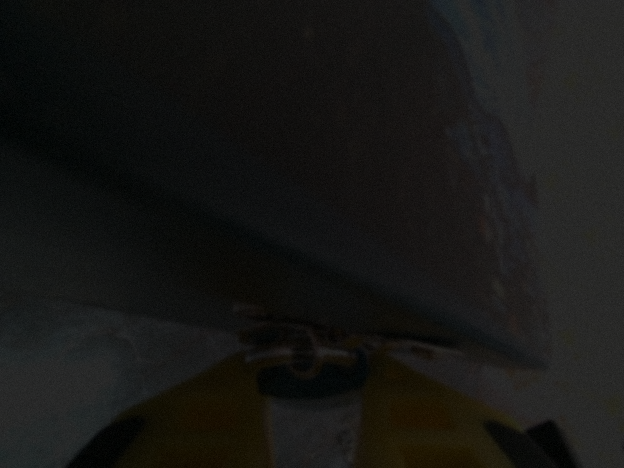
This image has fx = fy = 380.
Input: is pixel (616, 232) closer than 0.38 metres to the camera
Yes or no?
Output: no
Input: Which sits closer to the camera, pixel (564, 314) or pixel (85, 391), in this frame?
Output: pixel (85, 391)
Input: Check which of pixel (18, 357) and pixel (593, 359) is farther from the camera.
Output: pixel (593, 359)
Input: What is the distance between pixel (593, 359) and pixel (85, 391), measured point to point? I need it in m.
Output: 0.610 metres
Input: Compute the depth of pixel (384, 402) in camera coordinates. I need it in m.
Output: 0.069 metres
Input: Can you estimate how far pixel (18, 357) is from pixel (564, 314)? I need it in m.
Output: 0.620 metres
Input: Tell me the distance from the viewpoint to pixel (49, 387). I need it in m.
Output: 0.111 metres
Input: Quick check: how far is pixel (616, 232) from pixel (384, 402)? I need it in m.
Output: 0.587 metres
